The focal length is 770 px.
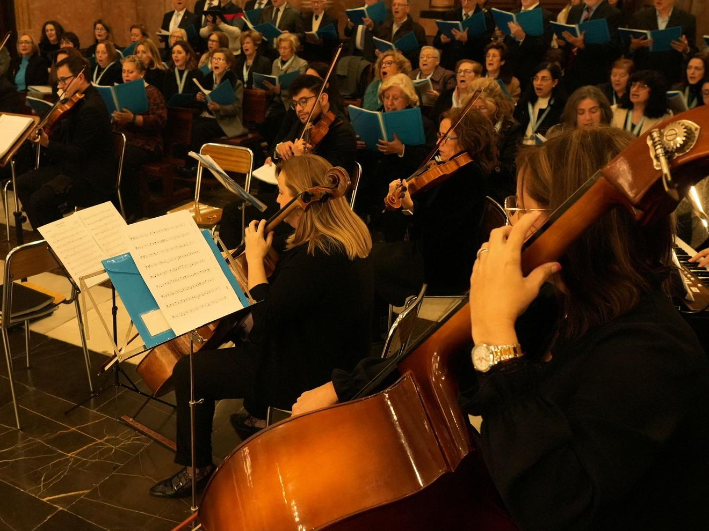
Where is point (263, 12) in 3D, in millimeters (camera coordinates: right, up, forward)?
(-1072, 2985, 8888)

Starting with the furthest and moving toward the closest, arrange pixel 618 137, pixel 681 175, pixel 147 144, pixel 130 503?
pixel 147 144 > pixel 130 503 > pixel 618 137 > pixel 681 175

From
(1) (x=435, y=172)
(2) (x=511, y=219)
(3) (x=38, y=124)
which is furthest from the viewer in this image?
(3) (x=38, y=124)

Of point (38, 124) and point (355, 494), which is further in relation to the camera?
point (38, 124)

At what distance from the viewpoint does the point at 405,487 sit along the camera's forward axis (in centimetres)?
132

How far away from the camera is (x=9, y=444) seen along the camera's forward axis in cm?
319

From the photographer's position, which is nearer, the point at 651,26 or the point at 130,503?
the point at 130,503

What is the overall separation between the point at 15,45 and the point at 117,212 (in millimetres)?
7804

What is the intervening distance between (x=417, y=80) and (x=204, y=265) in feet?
12.3

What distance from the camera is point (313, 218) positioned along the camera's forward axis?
271cm

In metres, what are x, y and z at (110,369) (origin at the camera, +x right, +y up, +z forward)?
(-1.22, -0.52, 3.77)

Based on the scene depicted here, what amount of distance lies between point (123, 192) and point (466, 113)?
2918 millimetres

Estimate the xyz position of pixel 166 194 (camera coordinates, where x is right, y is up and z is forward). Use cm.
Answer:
(-151, 57, 607)

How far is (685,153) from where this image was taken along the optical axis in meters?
1.07

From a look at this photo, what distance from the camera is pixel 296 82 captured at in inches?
191

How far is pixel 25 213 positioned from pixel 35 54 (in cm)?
242

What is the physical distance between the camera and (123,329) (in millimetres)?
4237

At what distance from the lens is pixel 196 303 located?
2.37 m

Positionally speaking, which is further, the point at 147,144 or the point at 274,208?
the point at 147,144

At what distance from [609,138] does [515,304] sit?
0.36 metres

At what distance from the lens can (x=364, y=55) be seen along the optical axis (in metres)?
7.72

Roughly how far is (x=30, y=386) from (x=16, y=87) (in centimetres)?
456

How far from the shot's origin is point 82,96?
16.6 ft
